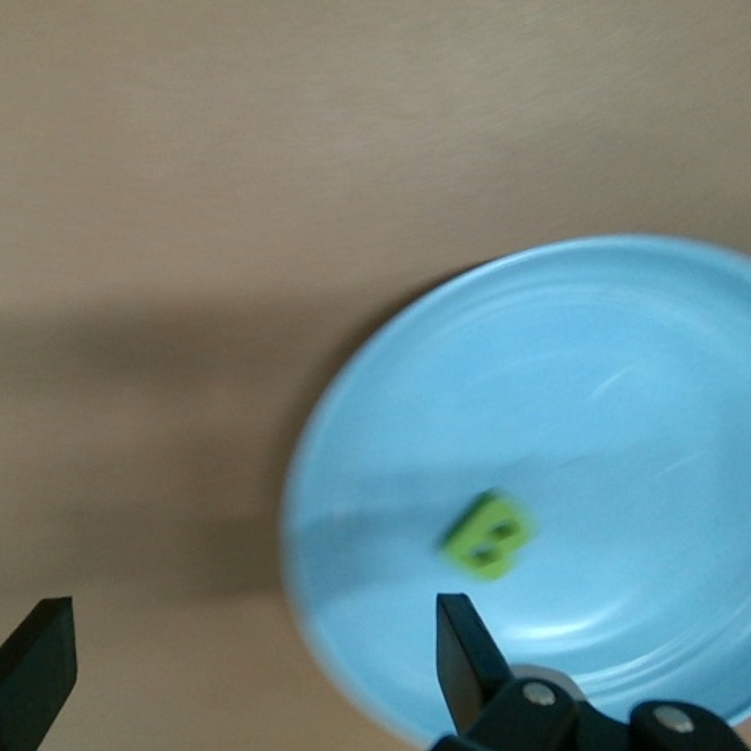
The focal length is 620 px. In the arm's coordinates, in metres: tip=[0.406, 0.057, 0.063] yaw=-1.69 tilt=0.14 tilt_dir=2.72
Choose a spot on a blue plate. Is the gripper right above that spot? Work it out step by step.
Blue plate: at (607, 381)
Where the gripper would land: (272, 497)
Offset right in the picture: about 0.119 m
Offset up in the picture: about 0.044 m
Picture right, in the arm's axes = (cos(yaw), sin(yaw)) = (cos(-1.69), sin(-1.69)) = (-0.119, -0.993)
Picture up, in the arm's axes = (-sin(yaw), cos(yaw)) = (0.993, -0.119)
Move = offset right * picture right + offset up * picture up = 0.119 * (-0.119, -0.993) + 0.044 * (0.993, -0.119) = (0.030, -0.123) m
Goal = tip + move = (0.406, 0.057) + (0.030, -0.123) = (0.436, -0.066) m
Length of the move = sqrt(0.030^2 + (-0.123)^2) = 0.127 m
Lined up (within 0.02 m)? 0.127 >= 0.02, so no
